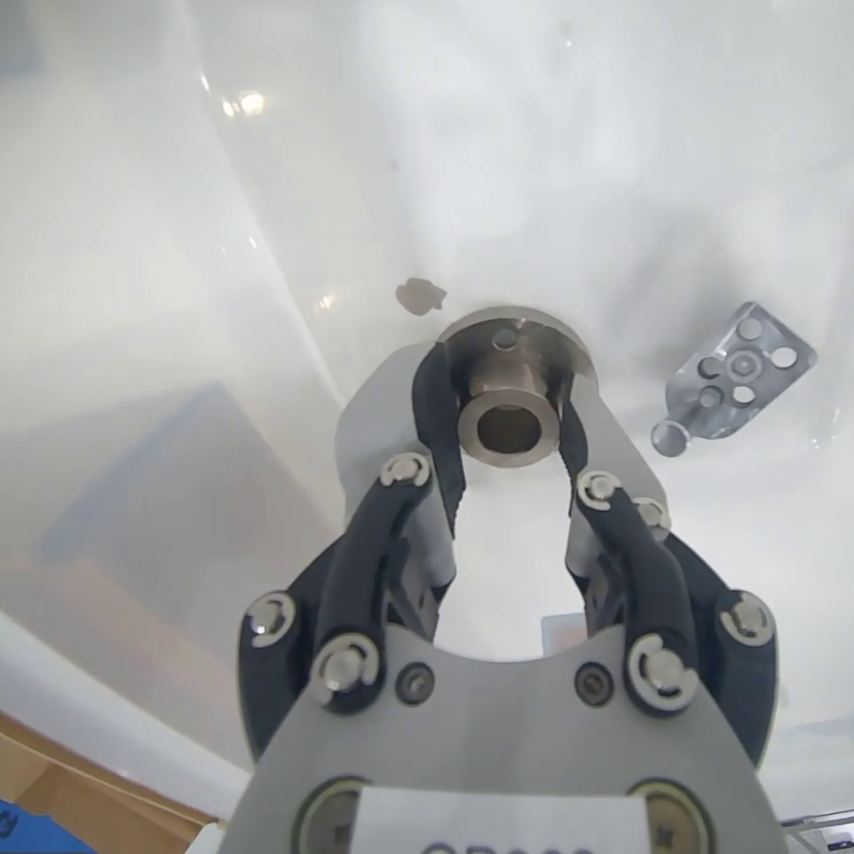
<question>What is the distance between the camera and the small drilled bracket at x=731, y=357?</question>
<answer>0.119 metres or so.</answer>
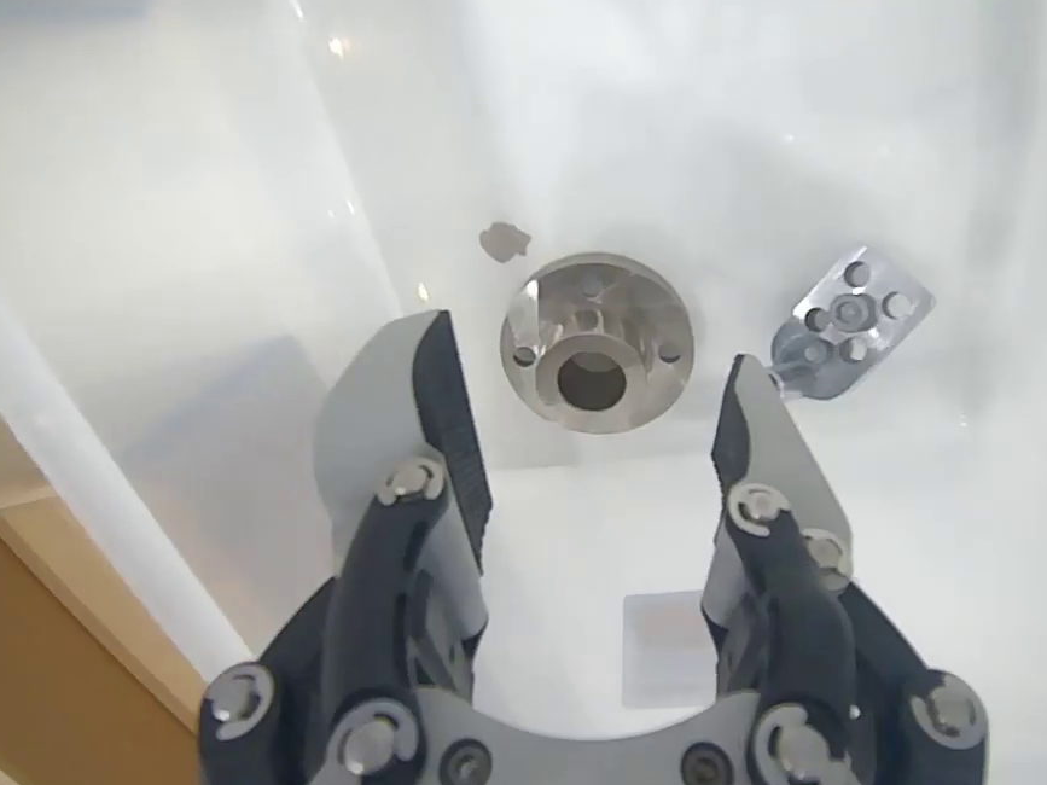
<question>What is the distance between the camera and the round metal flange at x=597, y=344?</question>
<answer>0.148 metres or so.</answer>
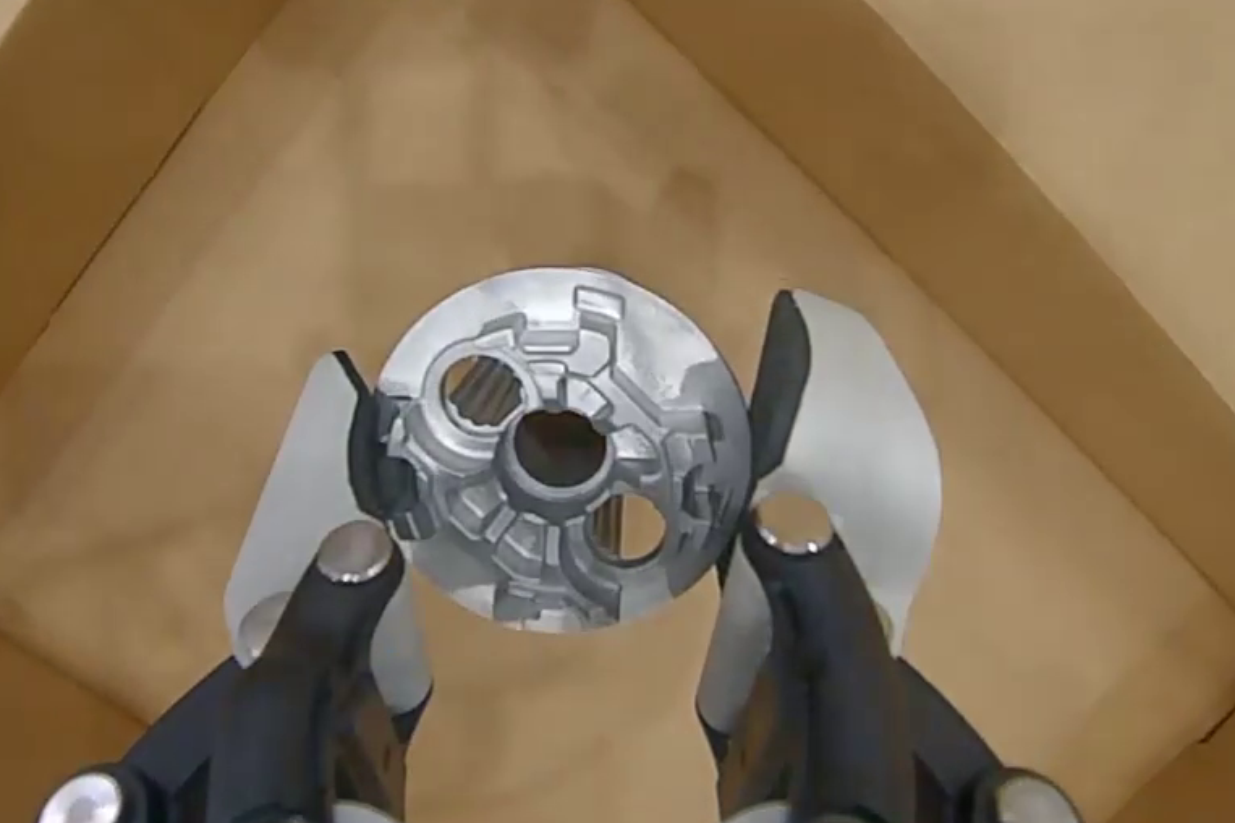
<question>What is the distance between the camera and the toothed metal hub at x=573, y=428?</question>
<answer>0.114 metres or so.</answer>
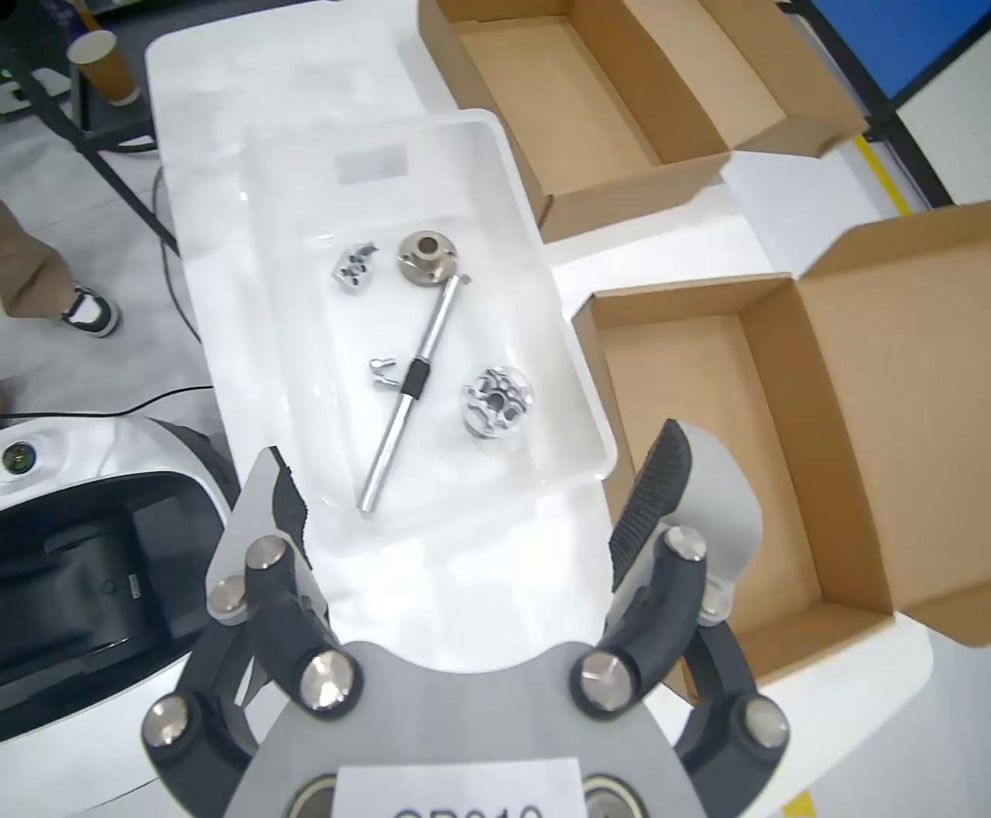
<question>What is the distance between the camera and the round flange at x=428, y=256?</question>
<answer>0.338 metres or so.</answer>
